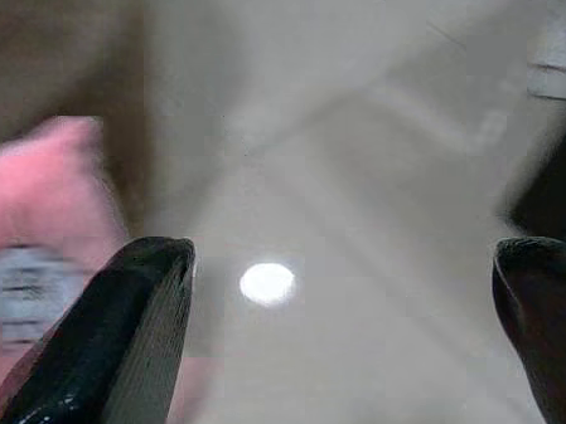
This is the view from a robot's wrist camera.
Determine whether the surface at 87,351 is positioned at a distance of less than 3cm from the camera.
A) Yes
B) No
B
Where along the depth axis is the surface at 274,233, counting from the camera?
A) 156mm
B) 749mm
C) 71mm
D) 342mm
B
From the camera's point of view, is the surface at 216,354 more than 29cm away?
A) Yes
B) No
A
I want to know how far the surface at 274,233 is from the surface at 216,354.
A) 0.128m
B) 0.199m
B
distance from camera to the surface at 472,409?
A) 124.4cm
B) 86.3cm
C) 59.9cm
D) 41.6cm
C
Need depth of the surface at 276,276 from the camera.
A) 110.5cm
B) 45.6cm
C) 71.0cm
C
